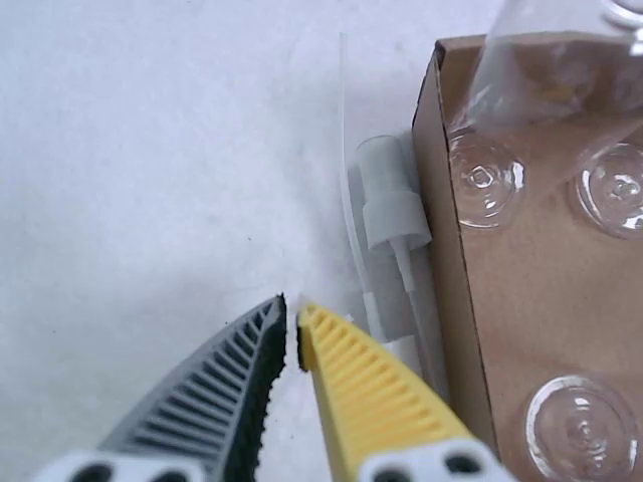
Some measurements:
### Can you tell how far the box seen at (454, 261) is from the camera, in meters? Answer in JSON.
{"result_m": 0.137}

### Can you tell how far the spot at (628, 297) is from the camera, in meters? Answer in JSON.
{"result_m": 0.168}

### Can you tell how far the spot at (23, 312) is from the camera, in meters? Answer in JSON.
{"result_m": 0.172}

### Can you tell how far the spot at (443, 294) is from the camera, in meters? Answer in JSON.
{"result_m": 0.154}

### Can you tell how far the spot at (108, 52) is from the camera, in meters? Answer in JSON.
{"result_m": 0.205}

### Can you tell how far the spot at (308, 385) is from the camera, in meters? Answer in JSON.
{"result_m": 0.162}

